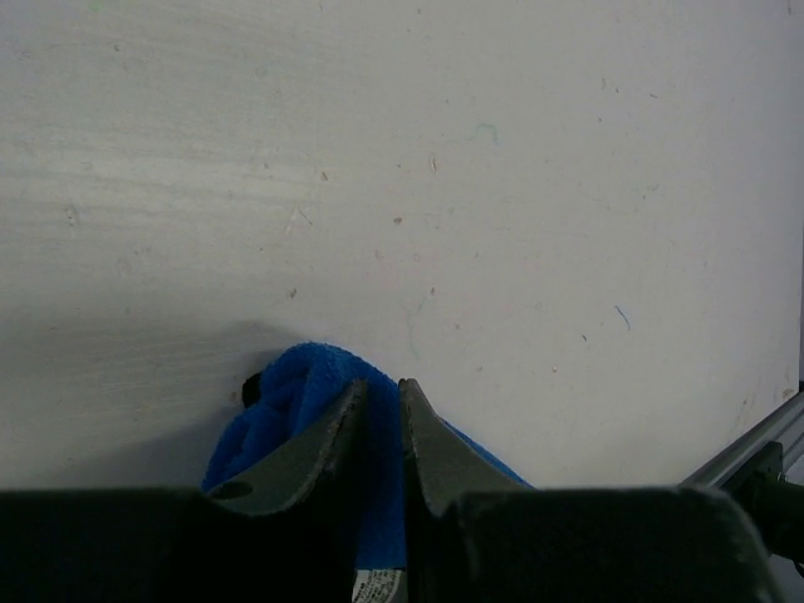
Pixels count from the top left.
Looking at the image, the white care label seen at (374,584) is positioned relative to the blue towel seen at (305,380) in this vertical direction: down.
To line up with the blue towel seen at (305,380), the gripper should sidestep left.
